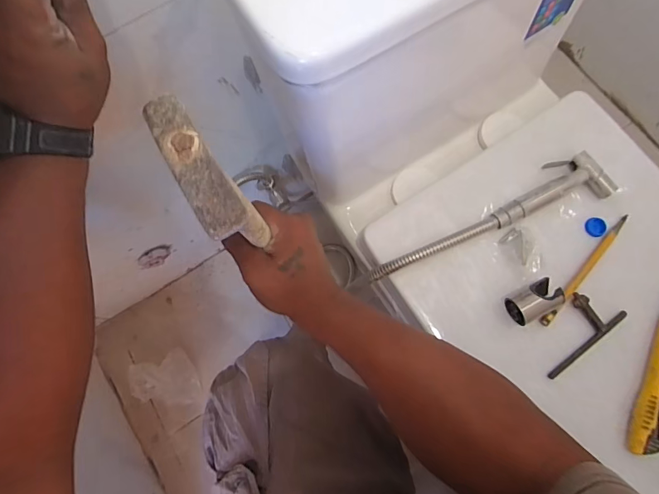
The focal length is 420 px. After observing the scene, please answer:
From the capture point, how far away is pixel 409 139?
53.1 centimetres

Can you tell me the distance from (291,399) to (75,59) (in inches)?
15.80

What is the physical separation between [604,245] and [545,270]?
0.080m

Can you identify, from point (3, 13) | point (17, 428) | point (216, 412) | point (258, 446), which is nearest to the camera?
point (3, 13)

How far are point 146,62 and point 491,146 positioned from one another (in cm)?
39.6

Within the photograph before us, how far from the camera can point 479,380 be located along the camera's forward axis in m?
0.348

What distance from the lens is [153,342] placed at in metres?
0.904

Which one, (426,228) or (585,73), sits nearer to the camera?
(426,228)

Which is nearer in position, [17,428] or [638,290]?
[17,428]

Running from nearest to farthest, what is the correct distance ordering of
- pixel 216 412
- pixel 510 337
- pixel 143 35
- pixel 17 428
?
1. pixel 17 428
2. pixel 143 35
3. pixel 510 337
4. pixel 216 412

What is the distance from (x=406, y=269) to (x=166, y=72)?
1.066 ft

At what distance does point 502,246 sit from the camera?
1.466ft

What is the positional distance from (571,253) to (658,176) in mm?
145

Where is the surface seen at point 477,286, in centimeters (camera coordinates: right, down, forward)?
(16.0, 4.2, 44.7)

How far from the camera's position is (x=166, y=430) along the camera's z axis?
0.858 metres

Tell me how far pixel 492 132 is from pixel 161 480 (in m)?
0.844

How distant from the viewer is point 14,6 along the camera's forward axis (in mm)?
233

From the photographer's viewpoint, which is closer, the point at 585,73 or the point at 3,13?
the point at 3,13

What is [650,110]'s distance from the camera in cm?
87.3

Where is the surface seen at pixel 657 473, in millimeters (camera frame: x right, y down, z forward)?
(307, 211, 391)

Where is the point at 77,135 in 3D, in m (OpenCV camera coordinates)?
(-0.181, -0.081, 0.310)

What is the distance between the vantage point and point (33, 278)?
289 millimetres

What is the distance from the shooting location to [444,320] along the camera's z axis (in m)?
0.444
